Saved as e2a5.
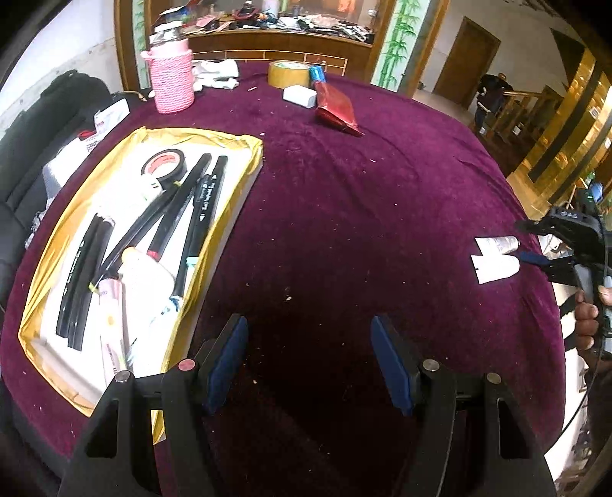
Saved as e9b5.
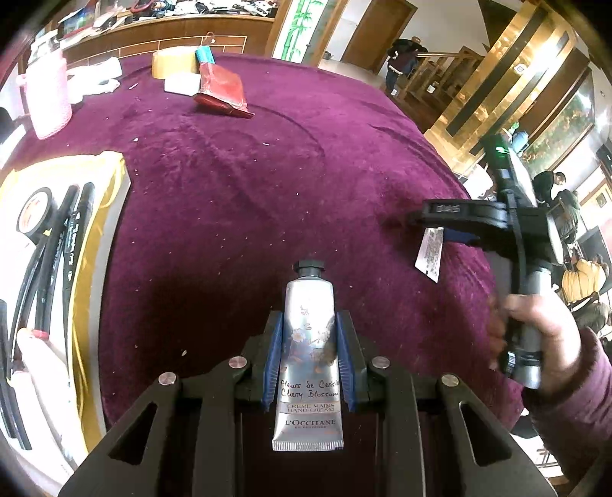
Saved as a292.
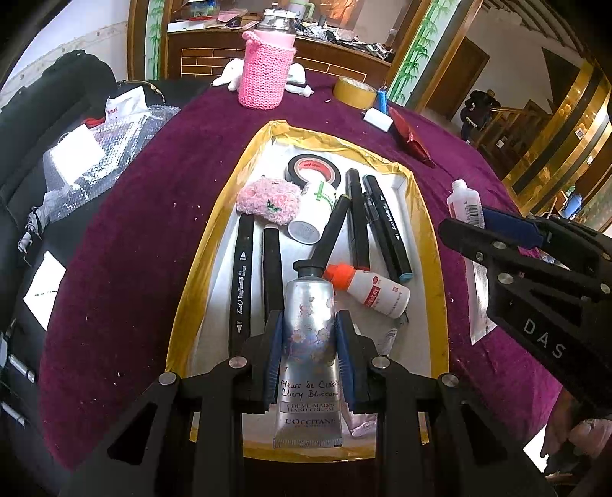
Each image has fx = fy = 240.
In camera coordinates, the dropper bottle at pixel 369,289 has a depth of 17.4 cm.
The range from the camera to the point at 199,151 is 24.2 cm.
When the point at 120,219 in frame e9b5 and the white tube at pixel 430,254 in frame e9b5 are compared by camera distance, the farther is the white tube at pixel 430,254 in frame e9b5.
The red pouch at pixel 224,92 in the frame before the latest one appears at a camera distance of 24.9 cm.
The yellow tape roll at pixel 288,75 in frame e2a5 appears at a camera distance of 38.9 cm.
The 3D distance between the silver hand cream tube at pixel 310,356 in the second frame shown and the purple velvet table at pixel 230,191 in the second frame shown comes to 16.9 cm.
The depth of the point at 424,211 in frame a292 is 22.4 cm.
